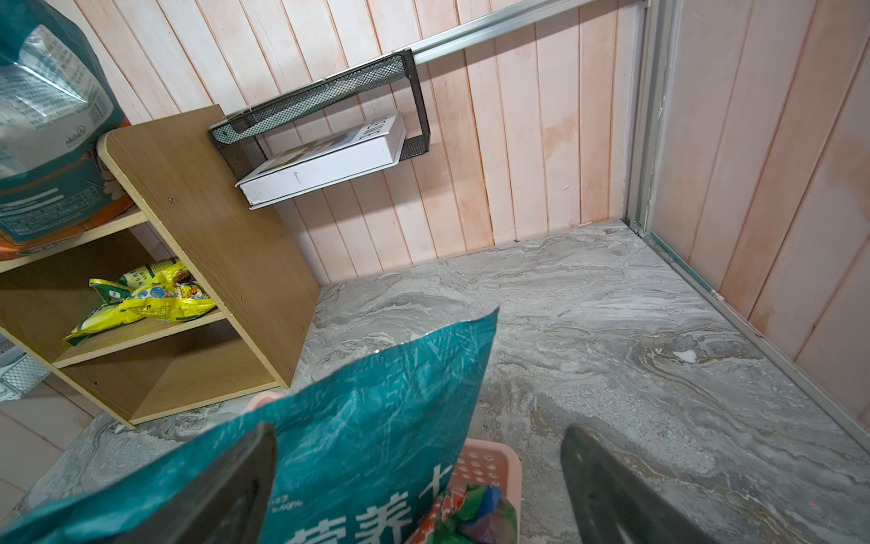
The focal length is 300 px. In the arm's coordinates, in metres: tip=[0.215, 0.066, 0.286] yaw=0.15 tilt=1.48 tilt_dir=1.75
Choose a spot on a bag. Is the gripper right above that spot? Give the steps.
Bag: at (61, 195)
Where the gripper would land: below the image
Gap right in the image ≈ -0.359 m
Gap up in the image ≈ 0.249 m
Image right, in the arm's axes = (cos(yaw), sin(yaw)) = (cos(0.15), sin(0.15)) = (0.989, 0.149)
Image up, in the arm's axes = (-sin(yaw), cos(yaw)) = (-0.149, 0.989)
Move = gap right · image right + gap up · image up = -0.359 · (0.989, 0.149) + 0.249 · (-0.149, 0.989) = (-0.392, 0.193) m
Goal = tip + move = (0.215, 0.066) + (-0.392, 0.193) = (-0.177, 0.259) m
Length of the move = √((-0.392)² + 0.193²) = 0.437 m
Lined up (within 0.02 m)? 0.437 ≥ 0.02, so no
